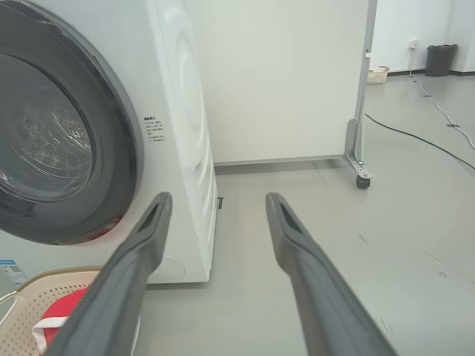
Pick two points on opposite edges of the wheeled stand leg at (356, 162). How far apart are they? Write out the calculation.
Physical span ≈ 24.2 cm
Edge pixels: (347, 128), (363, 188)
Apparent span = √((363 - 347)² + (188 - 128)²) = 62 px
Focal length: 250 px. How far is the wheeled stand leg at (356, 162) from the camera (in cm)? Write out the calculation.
Depth = focal length × physical span / apparent span = 250 × 24.2 / 62 = 97.6 cm
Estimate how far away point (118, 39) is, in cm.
34.7
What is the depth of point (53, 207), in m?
0.511
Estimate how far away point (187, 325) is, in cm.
54.7
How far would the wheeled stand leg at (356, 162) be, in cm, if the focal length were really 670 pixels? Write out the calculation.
Depth = focal length × physical span / apparent span = 670 × 24.2 / 62 = 261.5 cm
